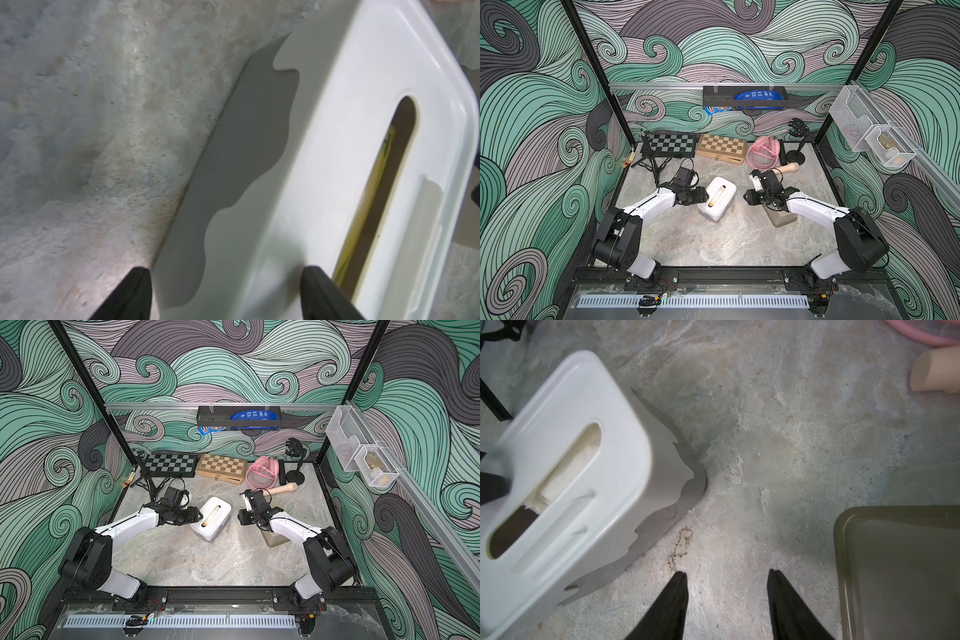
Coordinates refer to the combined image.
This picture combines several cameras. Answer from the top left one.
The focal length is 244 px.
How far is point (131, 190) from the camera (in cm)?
14.3
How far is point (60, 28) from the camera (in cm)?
12.3
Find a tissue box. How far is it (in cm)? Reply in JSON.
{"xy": [352, 77], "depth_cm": 10.3}
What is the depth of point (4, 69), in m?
0.12
